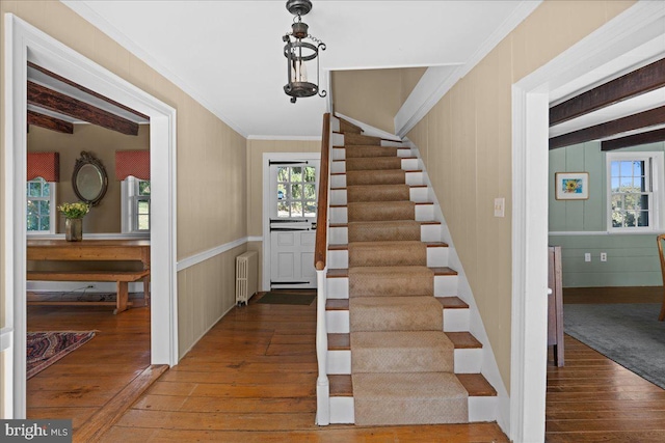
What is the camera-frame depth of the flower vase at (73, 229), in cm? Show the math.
Edge pixels: (74, 218), (74, 241)
Real size across the line of sight ~ 30.4 cm
Apparent size = 241 - 218 = 23 px
Focal length ~ 390 px
Depth = focal length * real size / apparent size = 390 * 30.4 / 23 = 515.5 cm
